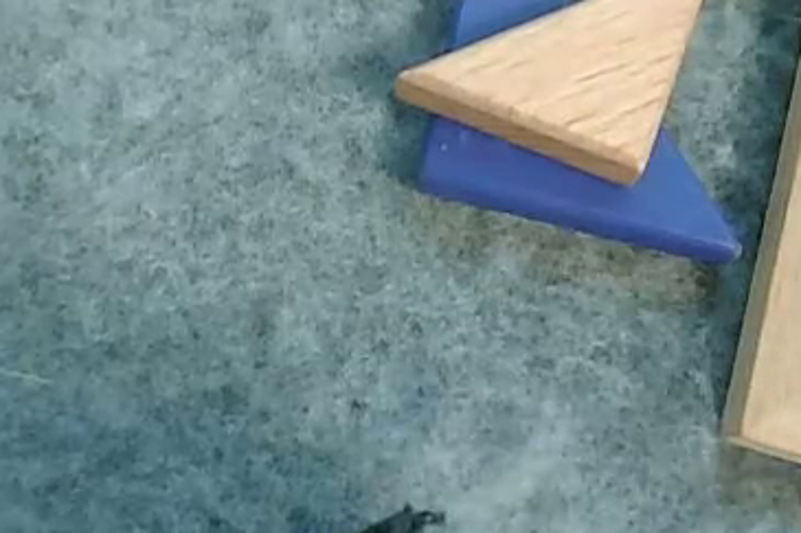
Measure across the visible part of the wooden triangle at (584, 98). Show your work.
Physical size ≈ 2.4 cm
Opposite edges: (551, 13), (616, 181)
Apparent size = √((616 - 551)² + (181 - 13)²) = 180 px
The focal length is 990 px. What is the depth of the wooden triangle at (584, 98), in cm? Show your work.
Distance = focal length × physical size / apparent size = 990 × 2.4 / 180 = 13.2 cm
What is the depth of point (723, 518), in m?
0.143
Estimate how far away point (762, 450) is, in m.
0.138
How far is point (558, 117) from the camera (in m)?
0.131
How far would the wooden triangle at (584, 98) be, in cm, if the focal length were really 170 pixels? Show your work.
Distance = focal length × physical size / apparent size = 170 × 2.4 / 180 = 2.3 cm
